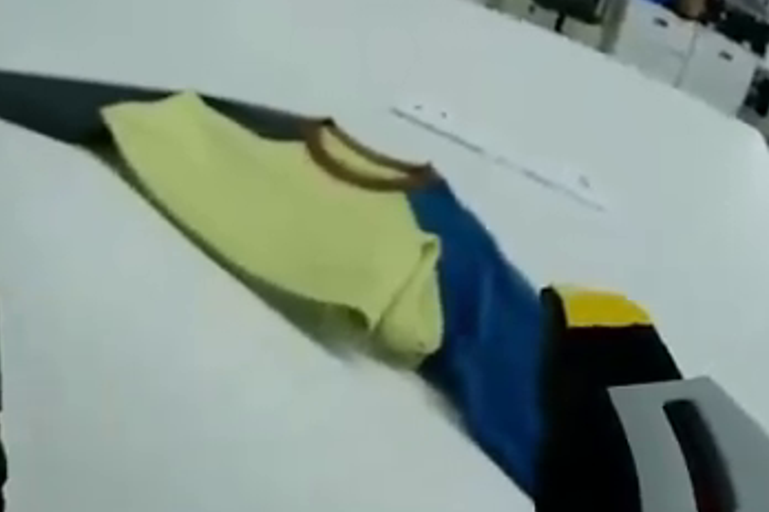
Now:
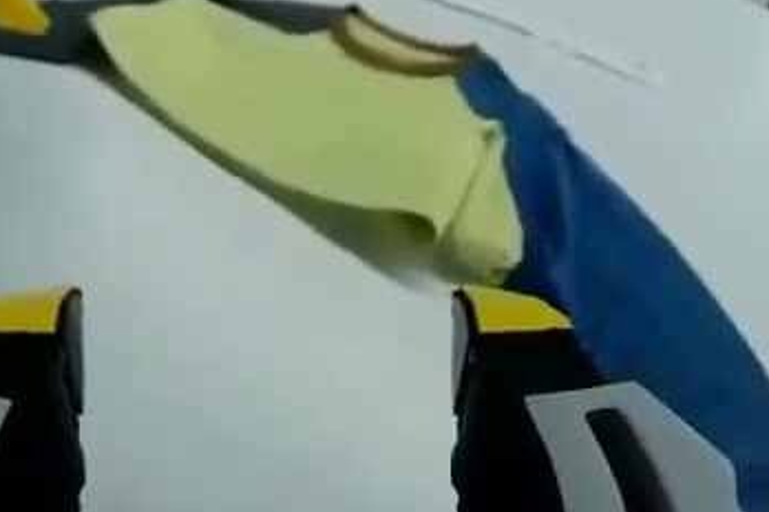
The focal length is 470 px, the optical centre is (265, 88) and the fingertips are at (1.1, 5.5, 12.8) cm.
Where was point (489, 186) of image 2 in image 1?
[420, 289]
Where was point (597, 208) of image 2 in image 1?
[511, 314]
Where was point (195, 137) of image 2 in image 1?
[183, 225]
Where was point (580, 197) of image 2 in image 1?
[497, 304]
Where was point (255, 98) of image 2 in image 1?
[236, 197]
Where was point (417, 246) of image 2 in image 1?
[355, 333]
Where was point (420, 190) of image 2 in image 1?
[361, 289]
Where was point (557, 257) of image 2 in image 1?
[467, 352]
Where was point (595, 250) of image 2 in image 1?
[502, 349]
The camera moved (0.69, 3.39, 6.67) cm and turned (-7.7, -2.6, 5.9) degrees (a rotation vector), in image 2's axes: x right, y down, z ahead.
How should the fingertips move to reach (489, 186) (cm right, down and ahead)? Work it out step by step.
Same point in image 1: (420, 289)
Lens distortion: large, but it has little effect on this depth
Corrected for the turn = (420, 289) rotated by (7.7, 2.6, -5.9) degrees = (453, 203)
Parallax in x = 453 - 489 = -36 px
Pixels from centre = 453 - 265 = 188 px
Depth = (focal length · move right - pixels from centre · move ahead) / parallax = (470 · 0.69 - 188 · 6.67) / (-36) = (324.3 - 1253.96) / (-36) = -929.66 / (-36) = 25.8 cm
Right of the camera ≈ 13.7 cm
Down from the camera ≈ 5.9 cm
From the fingertips = (right, down, depth) - fingertips = (13.7, 5.9, 25.8) - (1.1, 5.5, 12.8) = (12.6, 0.4, 13.0) cm
Between the fingers? no
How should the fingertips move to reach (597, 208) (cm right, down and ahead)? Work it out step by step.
Same point in image 1: (511, 314)
Lens distortion: too large to triangulate
Depth by eye ≈ 23.4 cm
Right of the camera ≈ 20.9 cm
Down from the camera ≈ 7.6 cm
From the fingertips = (right, down, depth) - fingertips = (20.9, 7.6, 23.4) - (1.1, 5.5, 12.8) = (19.8, 2.1, 10.6) cm
Between the fingers? no
